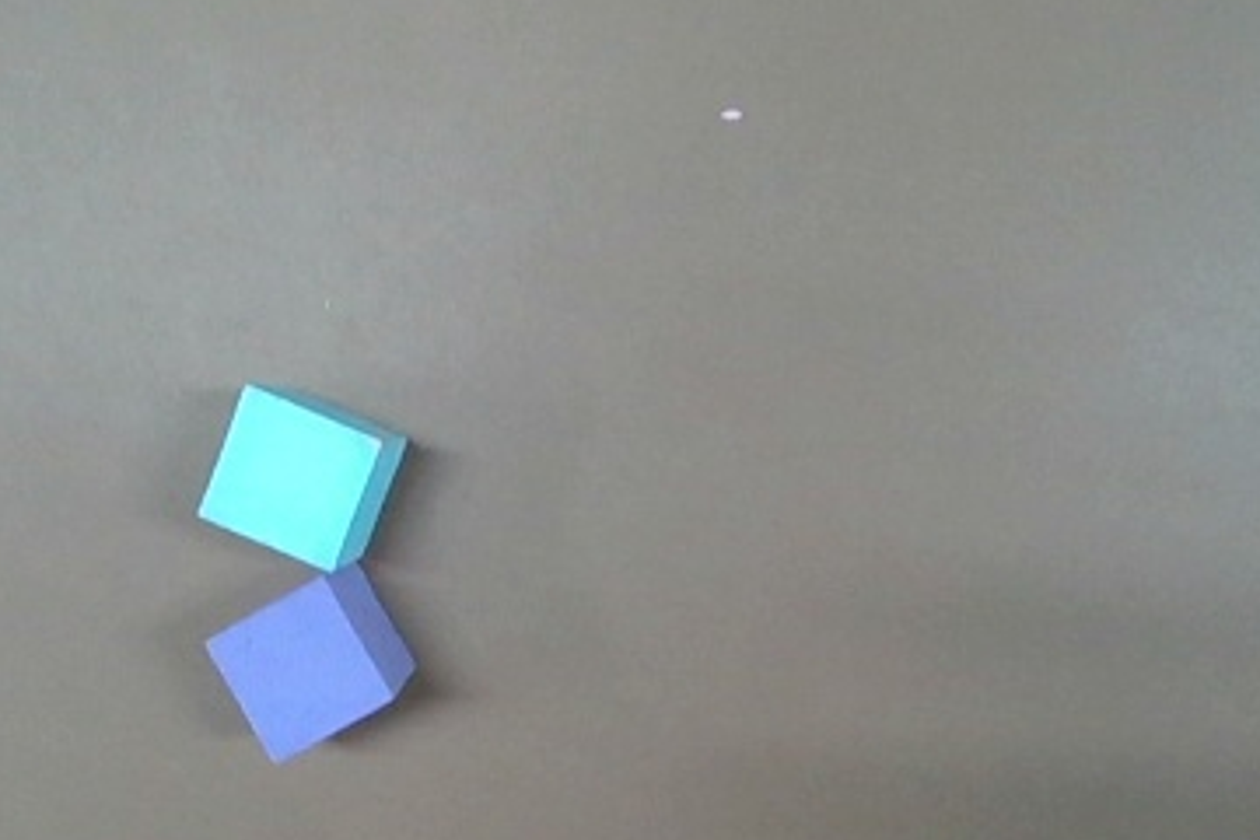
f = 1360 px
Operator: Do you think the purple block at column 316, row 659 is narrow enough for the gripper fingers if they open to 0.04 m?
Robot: no
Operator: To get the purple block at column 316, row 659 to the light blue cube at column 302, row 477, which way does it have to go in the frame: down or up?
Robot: up
